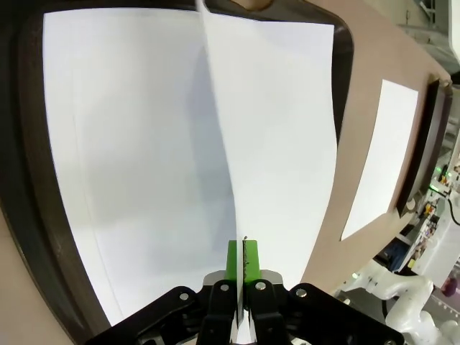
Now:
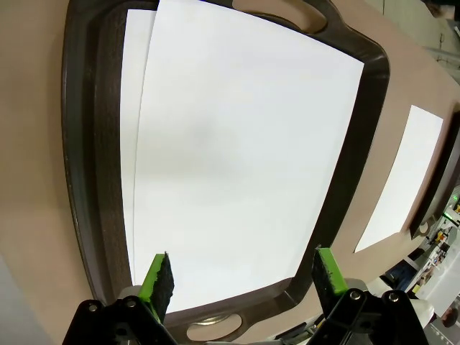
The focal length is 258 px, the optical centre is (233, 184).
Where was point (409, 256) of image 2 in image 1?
[400, 233]
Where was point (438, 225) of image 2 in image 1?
[425, 198]
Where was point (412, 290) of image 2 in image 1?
[407, 266]
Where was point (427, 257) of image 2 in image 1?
[418, 231]
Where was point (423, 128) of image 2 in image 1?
[398, 103]
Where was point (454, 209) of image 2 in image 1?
[439, 180]
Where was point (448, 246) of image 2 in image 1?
[437, 217]
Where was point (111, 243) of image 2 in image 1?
[69, 271]
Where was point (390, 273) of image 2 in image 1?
[384, 252]
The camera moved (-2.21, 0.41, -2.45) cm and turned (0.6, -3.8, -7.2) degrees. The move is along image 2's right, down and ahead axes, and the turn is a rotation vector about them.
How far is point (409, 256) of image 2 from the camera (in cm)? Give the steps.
Same point in image 1: (400, 233)
Lens distortion: too large to triangulate
Depth ≈ 221.0 cm
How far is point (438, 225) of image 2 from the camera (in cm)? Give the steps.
Same point in image 1: (425, 198)
Lens distortion: too large to triangulate
Depth ≈ 184.7 cm
